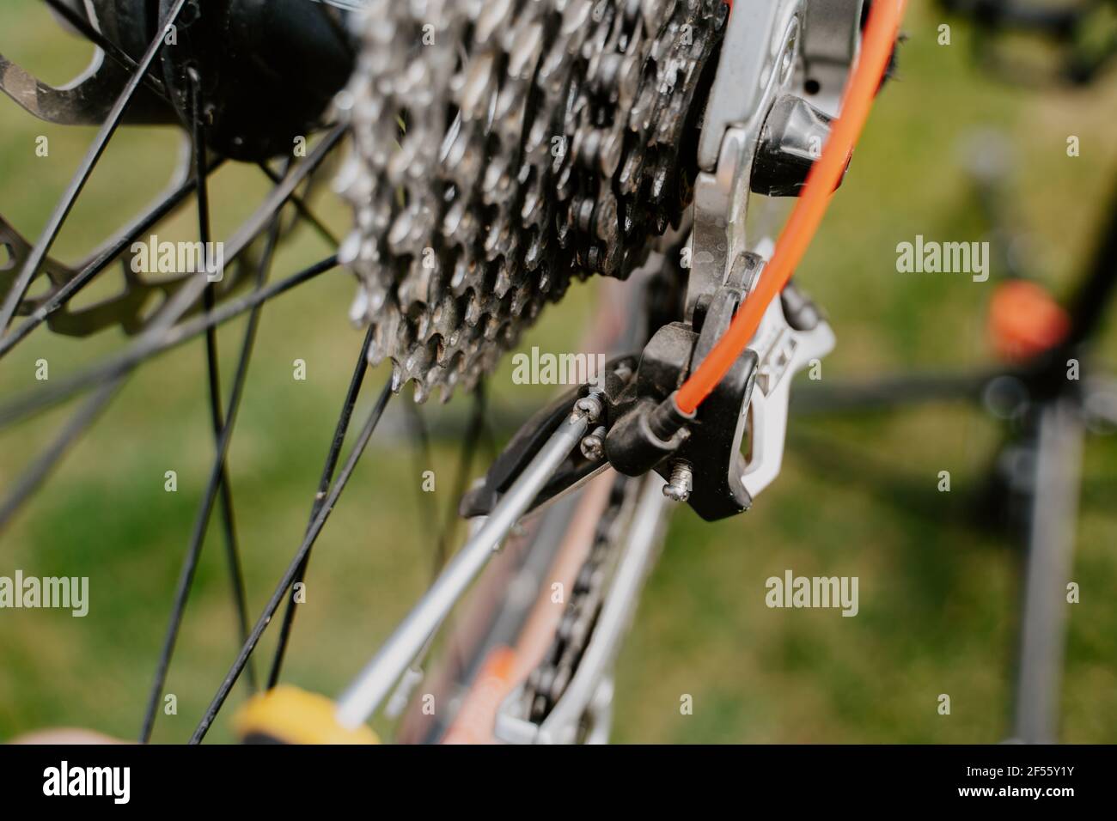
1. Could you tell me the width of the silver metal part seen at [456, 579]?
0.4 centimetres
2. What would you say the width of the bicycle chain seen at [576, 615] is?
0.7 centimetres
3. How far is the black plastic part seen at [540, 435] from where the picture was taken?
a) 54.4 centimetres b) 111.7 centimetres c) 229.1 centimetres d) 26.5 centimetres
d)
4. Range to the silver metal part seen at [456, 579]?
a) 126.8 centimetres b) 41.4 centimetres c) 23.6 centimetres d) 72.4 centimetres
c)
